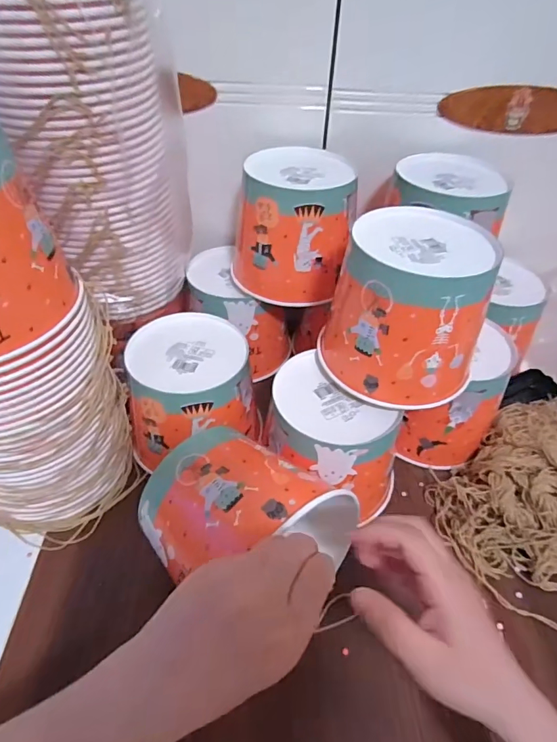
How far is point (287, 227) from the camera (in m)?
0.483
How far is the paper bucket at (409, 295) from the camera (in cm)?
43.8
